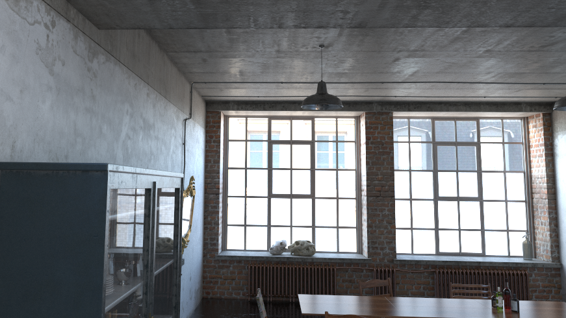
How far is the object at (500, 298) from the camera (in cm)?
630.5
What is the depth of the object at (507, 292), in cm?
634.3
